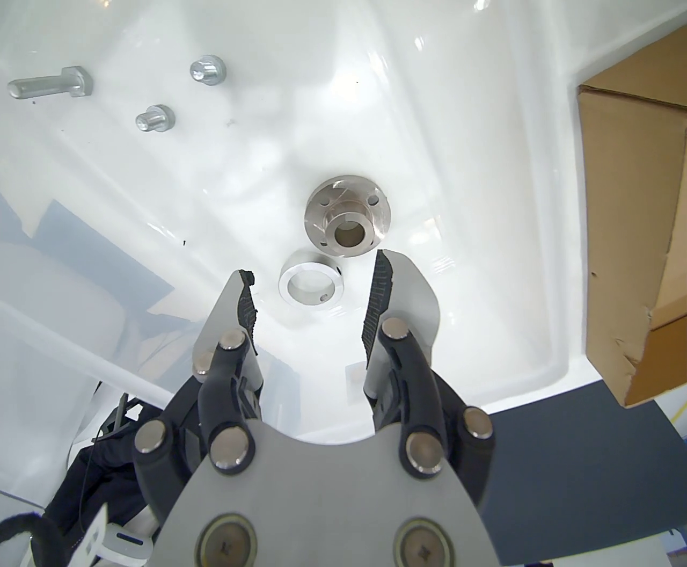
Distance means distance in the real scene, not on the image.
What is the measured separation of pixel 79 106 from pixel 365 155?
0.159m

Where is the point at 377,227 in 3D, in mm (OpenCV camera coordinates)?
(30, -28, 164)

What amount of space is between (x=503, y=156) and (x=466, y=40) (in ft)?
0.217

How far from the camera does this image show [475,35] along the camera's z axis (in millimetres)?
111

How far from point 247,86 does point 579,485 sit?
78.7 centimetres

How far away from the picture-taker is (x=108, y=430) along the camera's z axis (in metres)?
0.823

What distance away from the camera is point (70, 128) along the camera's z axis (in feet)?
0.448

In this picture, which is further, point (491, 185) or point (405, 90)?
point (491, 185)

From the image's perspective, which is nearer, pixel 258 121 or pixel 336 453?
pixel 336 453

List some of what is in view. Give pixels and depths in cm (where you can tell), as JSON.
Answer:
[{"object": "plain collar ring", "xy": [311, 287]}, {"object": "T-head bolt", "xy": [52, 86]}, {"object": "flanged hub", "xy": [347, 216], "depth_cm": 15.0}, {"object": "white tray", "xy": [483, 160], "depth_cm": 14.9}]

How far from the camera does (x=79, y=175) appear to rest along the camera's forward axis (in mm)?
154

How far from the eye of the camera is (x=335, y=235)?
0.160m

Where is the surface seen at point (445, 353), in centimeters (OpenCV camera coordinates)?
(12.9, 9.1, 28.1)

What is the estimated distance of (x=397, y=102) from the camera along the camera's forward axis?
131 mm

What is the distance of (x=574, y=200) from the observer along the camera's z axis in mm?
162

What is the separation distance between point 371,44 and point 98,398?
1.294 ft

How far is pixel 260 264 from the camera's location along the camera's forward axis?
20.2cm

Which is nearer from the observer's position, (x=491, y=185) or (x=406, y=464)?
(x=406, y=464)
